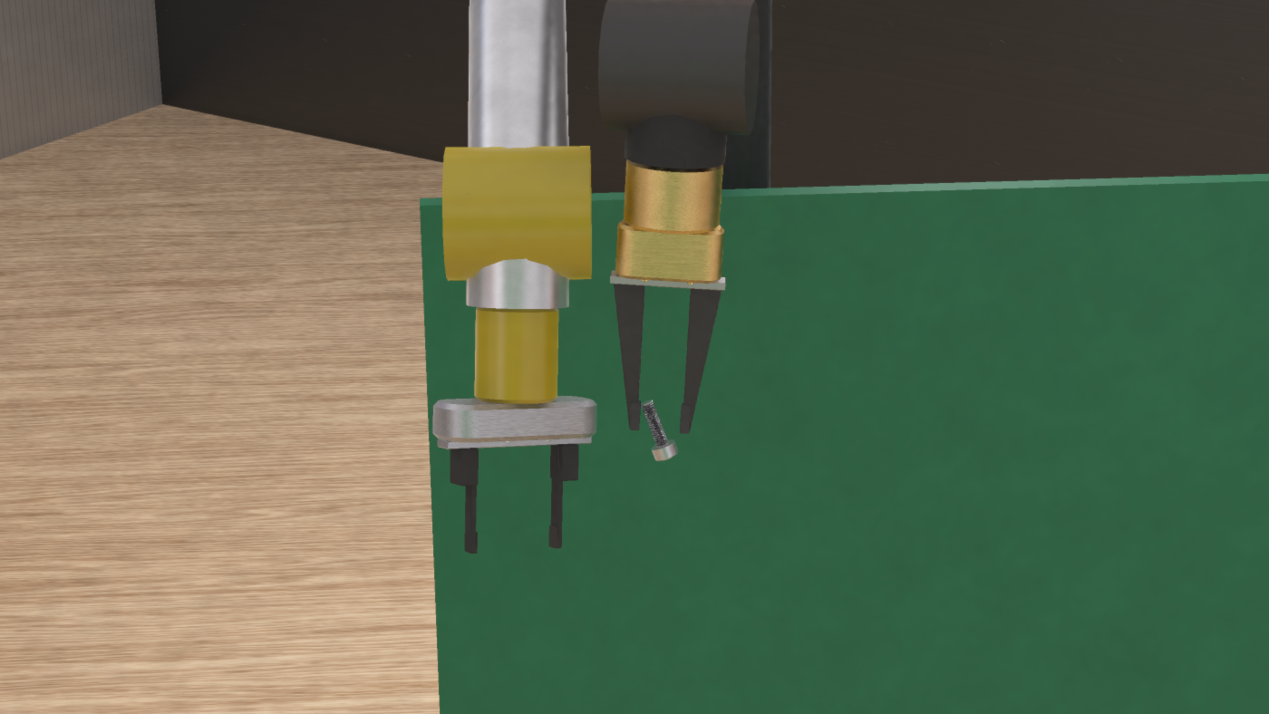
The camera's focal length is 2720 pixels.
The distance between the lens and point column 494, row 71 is 6.9 feet.
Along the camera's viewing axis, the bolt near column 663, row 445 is 6.8 feet out.
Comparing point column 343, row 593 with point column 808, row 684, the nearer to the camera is point column 808, row 684.
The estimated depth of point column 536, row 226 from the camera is 6.6 feet.
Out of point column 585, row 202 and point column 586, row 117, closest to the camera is point column 585, row 202.
